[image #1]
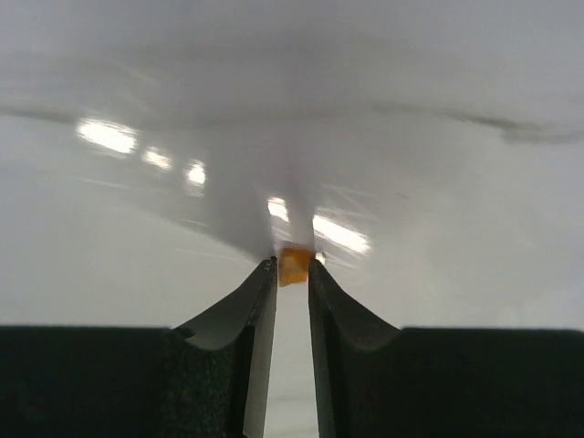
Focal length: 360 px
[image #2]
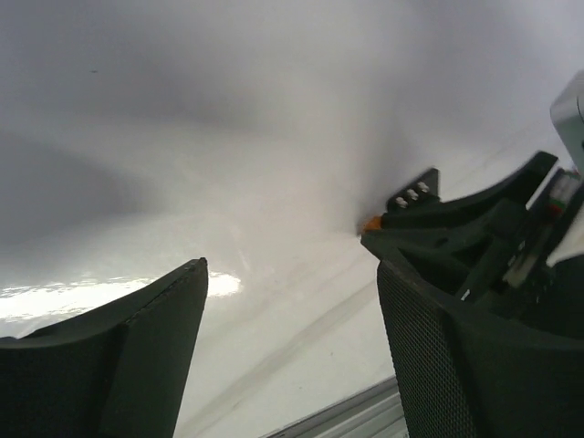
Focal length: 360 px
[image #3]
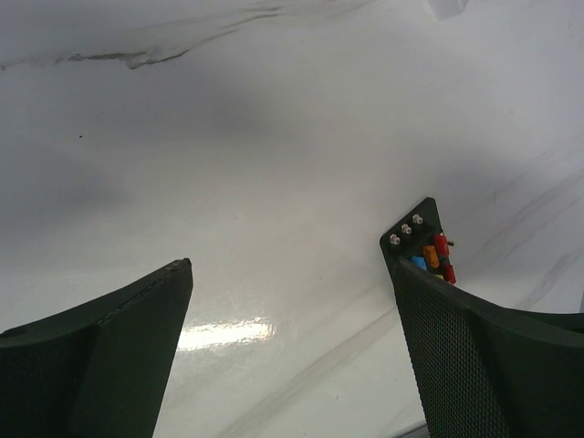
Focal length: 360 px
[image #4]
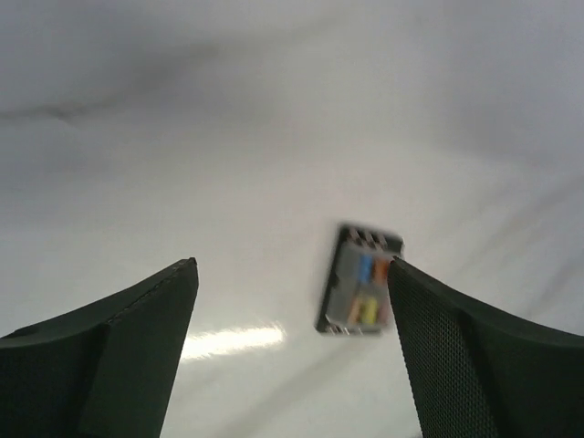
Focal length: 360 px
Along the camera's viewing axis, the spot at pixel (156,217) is 0.205 meters out.
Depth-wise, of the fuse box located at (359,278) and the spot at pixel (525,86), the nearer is the fuse box located at (359,278).
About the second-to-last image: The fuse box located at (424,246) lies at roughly 0.287 meters from the camera.
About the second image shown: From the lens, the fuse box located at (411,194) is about 0.292 meters away.
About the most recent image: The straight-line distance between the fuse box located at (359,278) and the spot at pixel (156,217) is 0.164 meters.
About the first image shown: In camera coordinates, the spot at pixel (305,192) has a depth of 0.135 meters.
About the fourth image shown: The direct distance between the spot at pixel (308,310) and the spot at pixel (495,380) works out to 0.212 meters.
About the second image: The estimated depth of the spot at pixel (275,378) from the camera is 0.260 meters.
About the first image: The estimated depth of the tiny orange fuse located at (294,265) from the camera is 0.152 meters.
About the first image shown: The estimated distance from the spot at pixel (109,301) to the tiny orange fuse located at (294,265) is 0.086 meters.
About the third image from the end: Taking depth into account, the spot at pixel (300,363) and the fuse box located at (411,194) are 0.161 meters apart.
